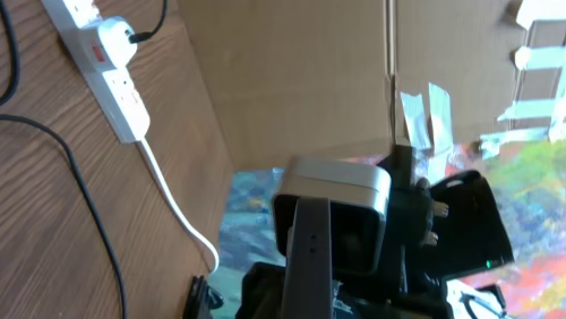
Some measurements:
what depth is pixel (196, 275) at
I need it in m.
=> 0.673 m
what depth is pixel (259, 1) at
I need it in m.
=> 0.774 m
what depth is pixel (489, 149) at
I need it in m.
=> 0.969 m
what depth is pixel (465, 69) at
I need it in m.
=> 0.844 m
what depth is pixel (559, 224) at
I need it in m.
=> 1.110 m
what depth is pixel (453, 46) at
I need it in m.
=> 0.815 m
